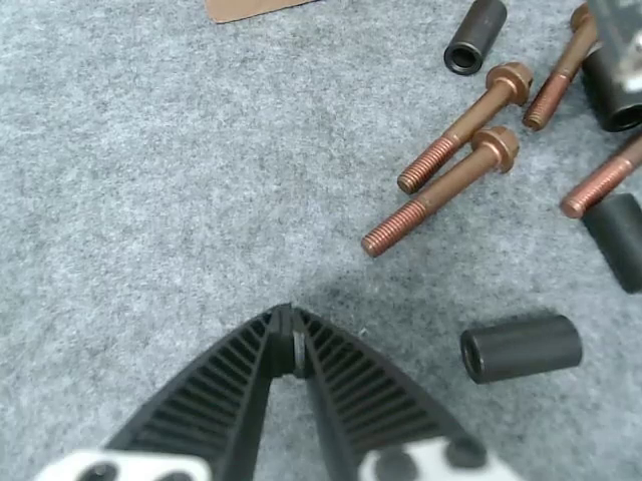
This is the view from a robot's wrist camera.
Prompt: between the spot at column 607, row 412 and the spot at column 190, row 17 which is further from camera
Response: spot at column 190, row 17

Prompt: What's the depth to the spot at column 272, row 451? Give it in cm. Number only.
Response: 15.3

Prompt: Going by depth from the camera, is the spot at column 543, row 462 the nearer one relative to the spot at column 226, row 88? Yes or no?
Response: Yes.

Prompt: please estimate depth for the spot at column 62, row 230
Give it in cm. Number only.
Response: 18.9

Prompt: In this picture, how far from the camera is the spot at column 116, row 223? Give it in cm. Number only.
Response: 18.9

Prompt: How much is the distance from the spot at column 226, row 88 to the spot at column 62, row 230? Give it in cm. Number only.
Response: 9.7

